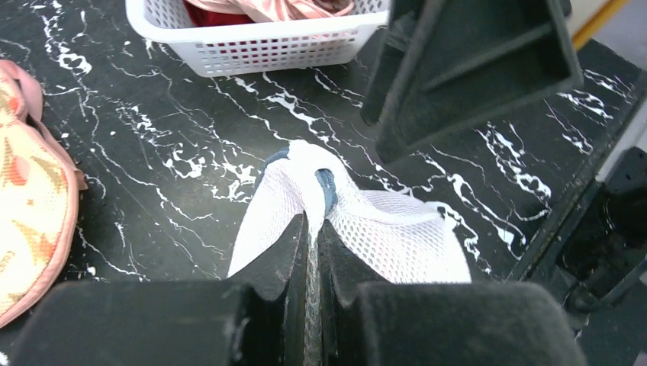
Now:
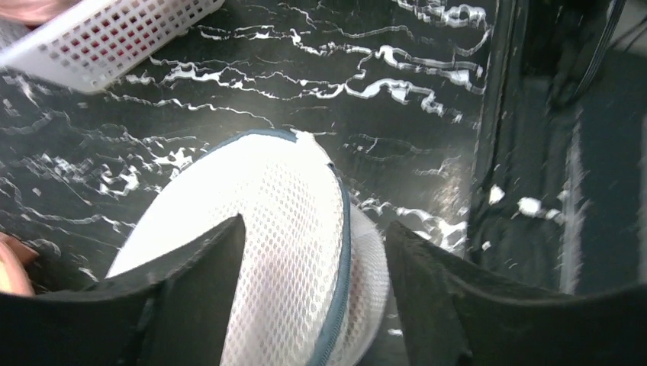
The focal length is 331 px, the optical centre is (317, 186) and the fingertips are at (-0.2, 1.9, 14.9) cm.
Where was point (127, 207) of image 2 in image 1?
[181, 191]
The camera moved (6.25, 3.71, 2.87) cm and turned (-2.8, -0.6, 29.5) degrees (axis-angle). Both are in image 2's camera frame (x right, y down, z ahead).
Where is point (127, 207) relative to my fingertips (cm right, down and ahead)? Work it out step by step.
Same point in image 1: (181, 191)
Lens distortion: small
Corrected for the turn = (181, 191) rotated by (2.8, 0.6, -29.5) degrees = (201, 240)
Shift in x = 201 - 127 = 74 px
Pixels from centre = 201 - 317 = -116 px
Depth = (focal length * move right - pixels from centre * move ahead) / shift = (331 * 6.25 - (-116) * 2.87) / 74 = (2068.75 - (-332.92)) / 74 = 2401.67 / 74 = 32.5 cm
Right of the camera: about -18.9 cm
Down from the camera: about 2.1 cm
From the fingertips = (right, down, depth) - fingertips = (-18.9, 2.1, 32.5) - (-0.2, 1.9, 14.9) = (-18.7, 0.2, 17.6) cm
Between the fingers? no
